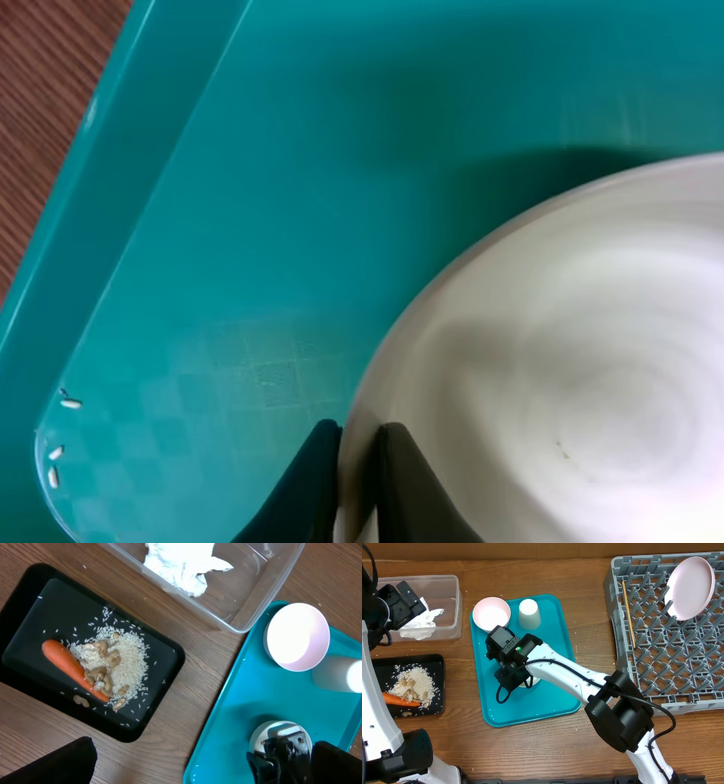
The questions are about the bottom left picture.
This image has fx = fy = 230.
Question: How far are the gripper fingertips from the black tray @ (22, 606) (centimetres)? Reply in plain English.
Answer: The black tray @ (22, 606) lies roughly 41.3 centimetres from the fingertips.

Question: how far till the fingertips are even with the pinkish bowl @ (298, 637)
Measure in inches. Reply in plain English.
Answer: Depth-wise, along the approach, the pinkish bowl @ (298, 637) lies in front of the fingers by 13.6 inches.

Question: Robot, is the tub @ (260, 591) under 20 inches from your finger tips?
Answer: yes

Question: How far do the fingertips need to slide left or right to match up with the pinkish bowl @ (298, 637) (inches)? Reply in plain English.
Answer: Seen from the wrist camera, the pinkish bowl @ (298, 637) is offset from the fingertips by 7.0 inches to the right.

